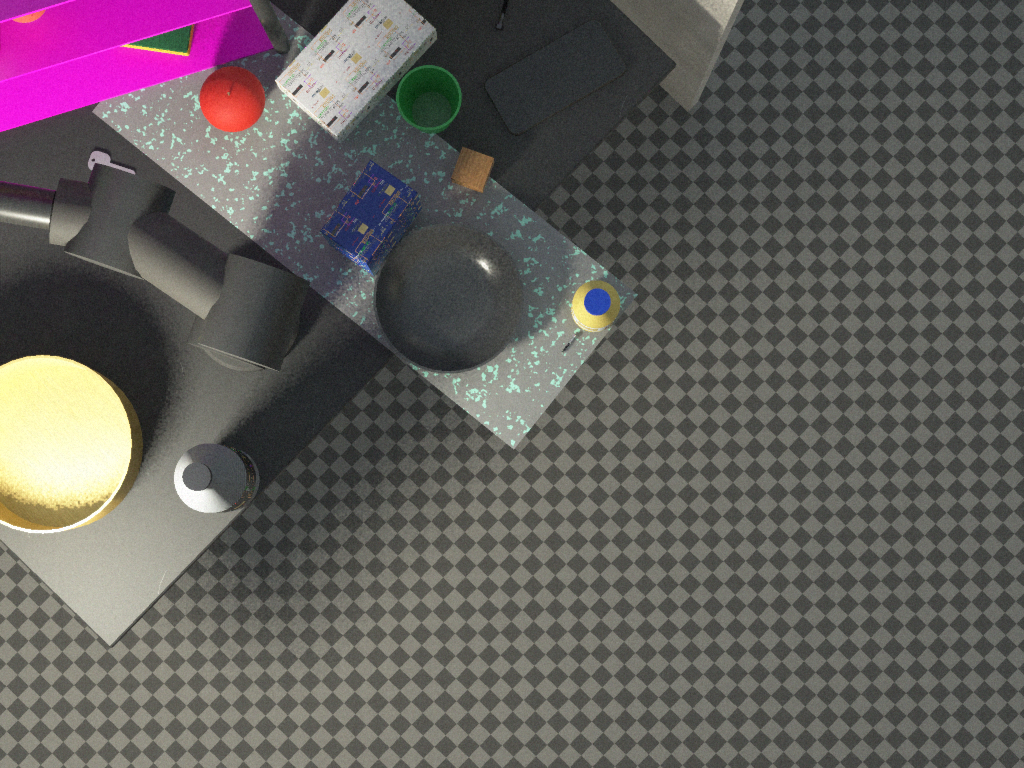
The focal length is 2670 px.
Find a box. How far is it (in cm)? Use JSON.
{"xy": [372, 217], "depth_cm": 296.4}
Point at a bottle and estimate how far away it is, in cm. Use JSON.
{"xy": [595, 306], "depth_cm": 301.0}
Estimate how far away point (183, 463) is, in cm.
291.1
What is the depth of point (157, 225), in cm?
285.8
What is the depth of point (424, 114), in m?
3.13
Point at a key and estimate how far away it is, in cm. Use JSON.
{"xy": [105, 160], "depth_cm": 312.8}
